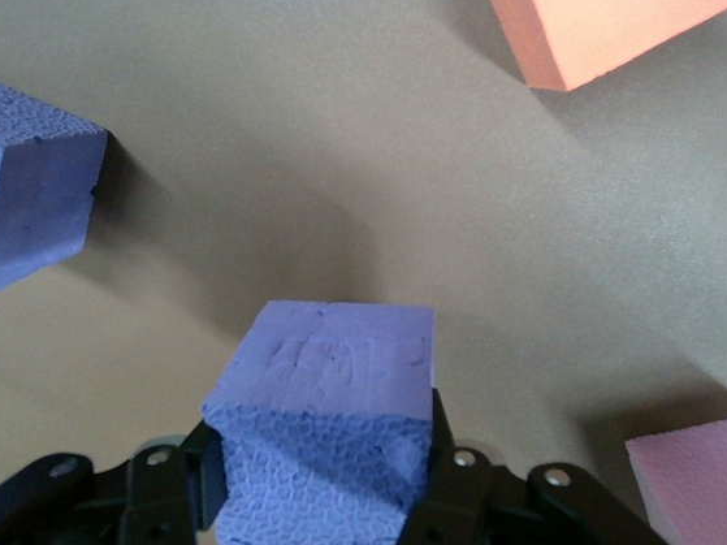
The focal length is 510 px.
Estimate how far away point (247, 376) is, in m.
0.14
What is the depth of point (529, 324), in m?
0.22
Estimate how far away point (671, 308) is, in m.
0.21
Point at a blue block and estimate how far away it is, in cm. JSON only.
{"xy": [22, 160], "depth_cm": 16.9}
